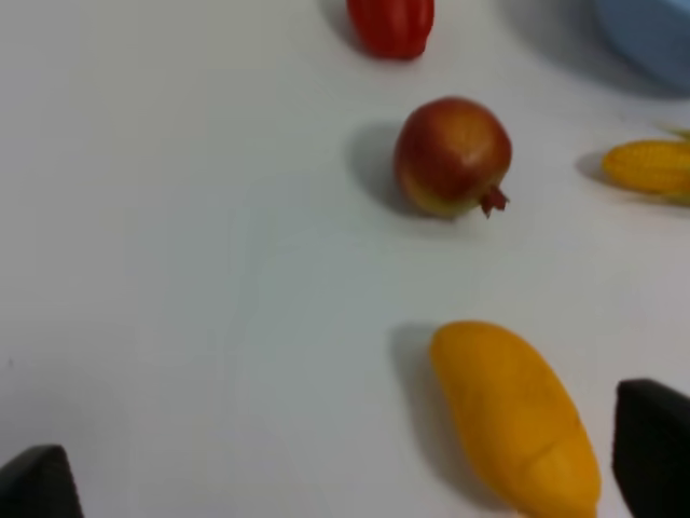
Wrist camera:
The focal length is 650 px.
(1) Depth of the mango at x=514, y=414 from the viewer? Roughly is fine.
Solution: 297 millimetres
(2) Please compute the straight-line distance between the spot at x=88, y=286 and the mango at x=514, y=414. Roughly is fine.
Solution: 244 millimetres
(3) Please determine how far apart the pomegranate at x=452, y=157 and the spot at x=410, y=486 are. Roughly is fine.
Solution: 178 millimetres
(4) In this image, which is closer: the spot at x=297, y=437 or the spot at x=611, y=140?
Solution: the spot at x=297, y=437
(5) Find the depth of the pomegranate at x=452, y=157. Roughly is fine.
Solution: 370 millimetres
